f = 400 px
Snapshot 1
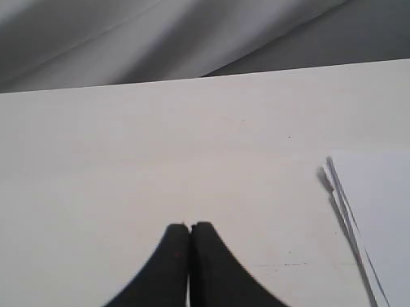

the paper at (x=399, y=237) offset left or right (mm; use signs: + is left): -173
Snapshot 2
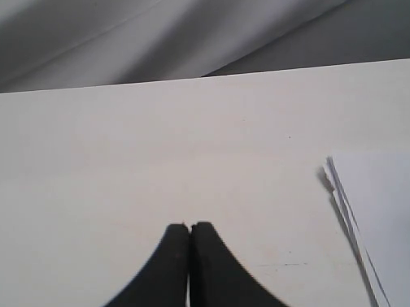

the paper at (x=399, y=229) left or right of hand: right
